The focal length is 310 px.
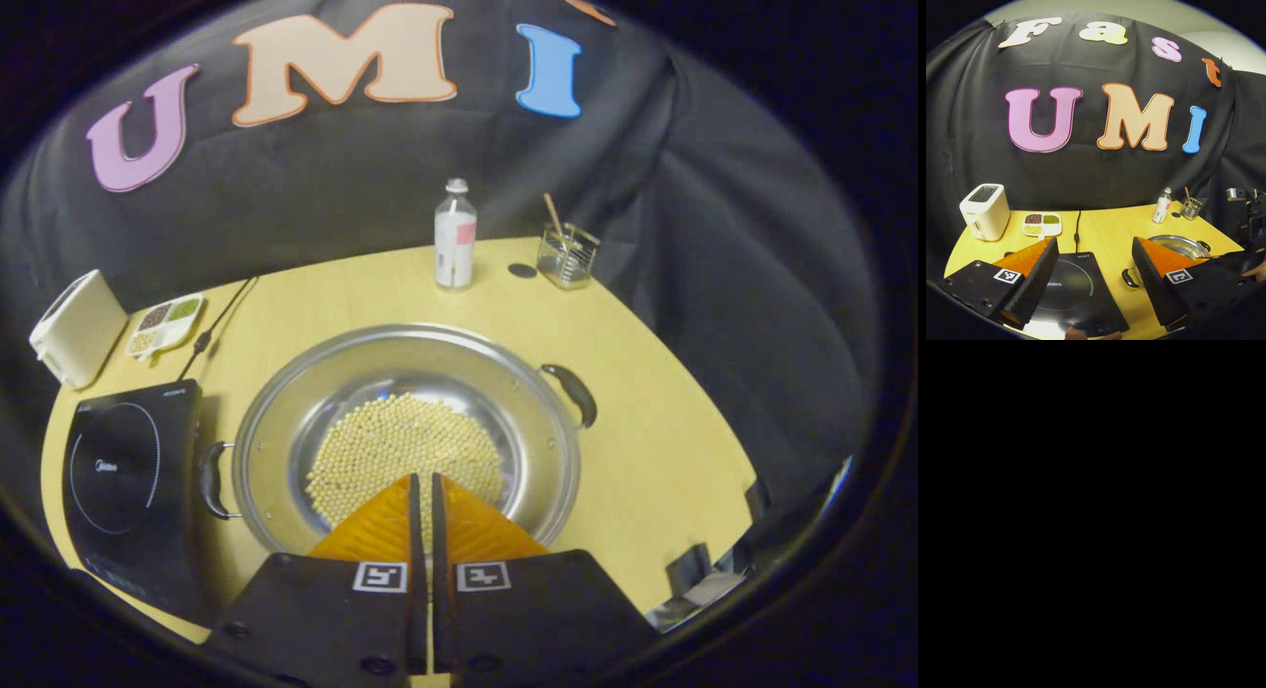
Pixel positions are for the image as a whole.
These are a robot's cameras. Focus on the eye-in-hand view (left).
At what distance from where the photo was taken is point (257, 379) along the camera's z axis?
325mm

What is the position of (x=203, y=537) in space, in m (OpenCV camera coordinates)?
(-0.247, 0.223, 0.162)

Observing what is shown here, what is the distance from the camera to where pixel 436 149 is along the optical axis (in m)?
0.43

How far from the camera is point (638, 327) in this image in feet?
1.47

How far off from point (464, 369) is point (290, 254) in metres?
0.44

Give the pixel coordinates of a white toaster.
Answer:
(79, 328)

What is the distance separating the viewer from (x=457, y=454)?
10.65 inches

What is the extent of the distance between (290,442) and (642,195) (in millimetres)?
975

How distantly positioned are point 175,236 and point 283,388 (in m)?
0.46

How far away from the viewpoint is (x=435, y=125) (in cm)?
39.2

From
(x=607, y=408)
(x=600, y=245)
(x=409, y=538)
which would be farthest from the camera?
(x=600, y=245)

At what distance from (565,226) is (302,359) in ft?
1.67

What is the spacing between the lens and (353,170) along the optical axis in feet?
1.36

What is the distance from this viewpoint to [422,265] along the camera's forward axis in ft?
1.76

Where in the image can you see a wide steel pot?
[266,421]

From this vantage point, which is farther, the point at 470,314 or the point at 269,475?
the point at 470,314

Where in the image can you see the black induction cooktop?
(129, 472)

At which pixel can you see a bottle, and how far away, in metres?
[456,233], 0.404 metres

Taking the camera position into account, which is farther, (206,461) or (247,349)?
(247,349)

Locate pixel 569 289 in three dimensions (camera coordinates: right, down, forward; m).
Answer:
(0.195, -0.108, 0.502)

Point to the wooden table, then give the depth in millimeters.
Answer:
(670,457), 278 millimeters

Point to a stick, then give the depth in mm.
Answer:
(554,216), 492 mm

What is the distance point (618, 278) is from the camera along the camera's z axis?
0.81 meters
